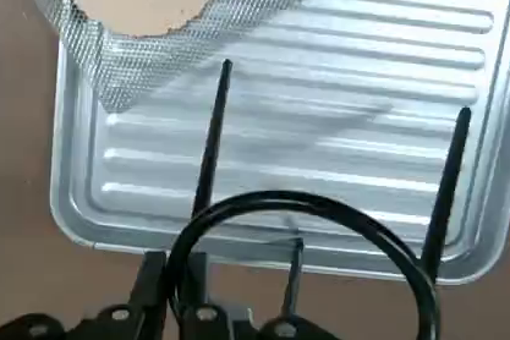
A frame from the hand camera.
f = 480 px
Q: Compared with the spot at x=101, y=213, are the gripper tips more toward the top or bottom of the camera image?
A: The gripper tips are nearer the bottom of the camera image than the spot at x=101, y=213.
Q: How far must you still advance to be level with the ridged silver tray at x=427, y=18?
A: The ridged silver tray at x=427, y=18: 0.115 meters.
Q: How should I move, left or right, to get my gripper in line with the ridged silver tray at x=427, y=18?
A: The answer is right.
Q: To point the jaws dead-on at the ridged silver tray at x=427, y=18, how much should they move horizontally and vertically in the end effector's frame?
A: It's 0.128 meters to the right and 0.094 meters up.
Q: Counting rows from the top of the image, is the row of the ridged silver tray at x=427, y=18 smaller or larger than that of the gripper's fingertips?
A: The row number is smaller for the ridged silver tray at x=427, y=18.
